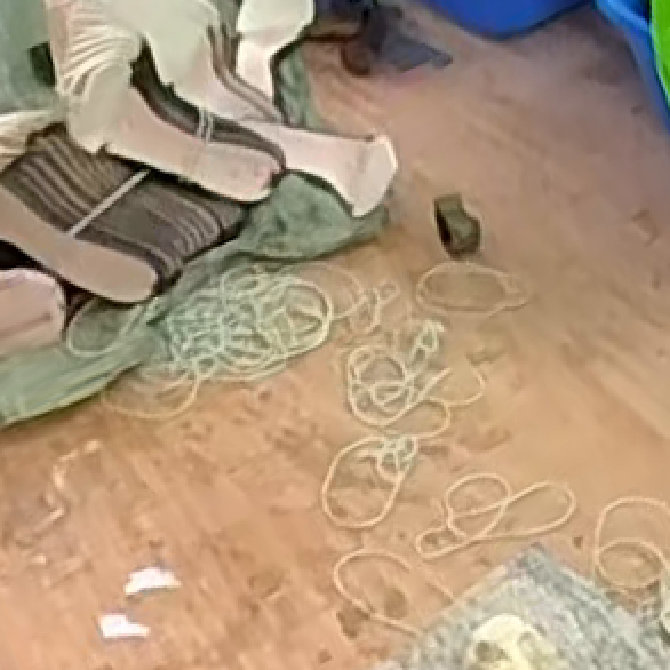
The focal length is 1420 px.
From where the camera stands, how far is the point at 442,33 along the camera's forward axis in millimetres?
1479

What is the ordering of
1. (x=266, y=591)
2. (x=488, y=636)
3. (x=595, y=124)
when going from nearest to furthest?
(x=488, y=636), (x=266, y=591), (x=595, y=124)

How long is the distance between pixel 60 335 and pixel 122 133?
6.88 inches

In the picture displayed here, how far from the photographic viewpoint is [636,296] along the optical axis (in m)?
1.198

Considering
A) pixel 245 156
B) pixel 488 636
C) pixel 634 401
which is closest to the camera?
pixel 488 636

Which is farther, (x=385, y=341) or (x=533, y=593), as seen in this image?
(x=385, y=341)

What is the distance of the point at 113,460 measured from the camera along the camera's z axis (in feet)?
3.480

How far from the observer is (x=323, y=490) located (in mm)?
1035

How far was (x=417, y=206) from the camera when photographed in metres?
1.285

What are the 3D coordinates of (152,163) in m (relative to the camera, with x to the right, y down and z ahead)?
(-0.149, -0.141, 1.190)

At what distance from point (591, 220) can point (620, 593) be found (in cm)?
40.6

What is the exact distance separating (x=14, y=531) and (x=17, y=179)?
10.70 inches

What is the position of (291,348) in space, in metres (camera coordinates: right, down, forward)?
(-0.034, 0.011, 1.145)

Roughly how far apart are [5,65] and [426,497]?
63.0 cm

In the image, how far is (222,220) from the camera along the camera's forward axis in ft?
3.983

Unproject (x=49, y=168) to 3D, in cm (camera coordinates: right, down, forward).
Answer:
(-22.2, -13.1, 114.1)

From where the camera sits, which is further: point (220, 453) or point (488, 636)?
point (220, 453)

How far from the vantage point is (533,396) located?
1.112m

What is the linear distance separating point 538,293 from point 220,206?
0.277m

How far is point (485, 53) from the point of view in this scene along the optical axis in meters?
1.466

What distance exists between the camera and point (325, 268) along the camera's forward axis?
1202 mm

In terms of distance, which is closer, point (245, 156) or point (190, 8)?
point (245, 156)

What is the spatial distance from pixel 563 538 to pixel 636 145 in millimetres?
477
